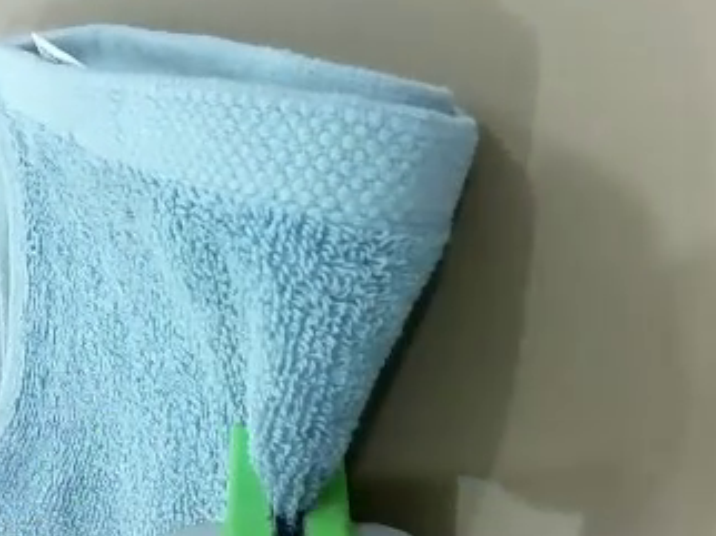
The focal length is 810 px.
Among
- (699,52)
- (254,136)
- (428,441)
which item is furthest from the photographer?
(428,441)

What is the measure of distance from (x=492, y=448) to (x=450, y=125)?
0.060m

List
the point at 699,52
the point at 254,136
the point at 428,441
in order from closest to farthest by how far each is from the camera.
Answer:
the point at 699,52, the point at 254,136, the point at 428,441

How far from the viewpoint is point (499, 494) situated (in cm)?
14.7

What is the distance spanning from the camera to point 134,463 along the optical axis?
189mm

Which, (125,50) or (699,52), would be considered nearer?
(699,52)

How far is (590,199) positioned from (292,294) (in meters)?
0.050

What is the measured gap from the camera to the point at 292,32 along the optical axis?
0.156 meters

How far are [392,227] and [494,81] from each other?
31 millimetres

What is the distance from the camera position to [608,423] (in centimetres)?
13.0

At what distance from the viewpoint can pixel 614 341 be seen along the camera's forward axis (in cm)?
12.6

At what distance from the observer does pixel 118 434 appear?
0.191 meters

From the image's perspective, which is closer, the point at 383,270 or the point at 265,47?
the point at 383,270

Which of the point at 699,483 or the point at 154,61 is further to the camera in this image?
the point at 154,61

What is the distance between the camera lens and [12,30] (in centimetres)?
23.0

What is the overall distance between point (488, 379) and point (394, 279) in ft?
0.101

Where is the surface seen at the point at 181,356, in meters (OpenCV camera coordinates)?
(-0.037, 0.019, 0.167)

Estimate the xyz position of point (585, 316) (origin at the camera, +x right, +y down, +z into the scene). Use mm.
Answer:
(38, 8, 129)

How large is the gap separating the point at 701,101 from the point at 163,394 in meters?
0.126

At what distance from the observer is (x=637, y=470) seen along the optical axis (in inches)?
5.03

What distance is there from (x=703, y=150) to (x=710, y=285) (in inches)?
0.80

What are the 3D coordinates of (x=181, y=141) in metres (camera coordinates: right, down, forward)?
(-0.031, -0.022, 0.139)

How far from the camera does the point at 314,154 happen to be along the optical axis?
0.406 feet
